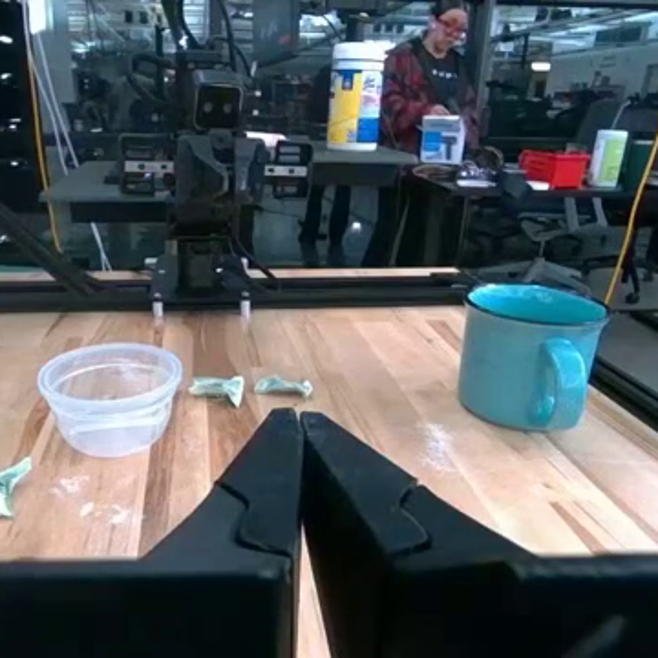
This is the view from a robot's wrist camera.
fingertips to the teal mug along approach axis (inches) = 12.3
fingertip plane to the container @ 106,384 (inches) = 14.1
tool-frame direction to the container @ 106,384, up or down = down
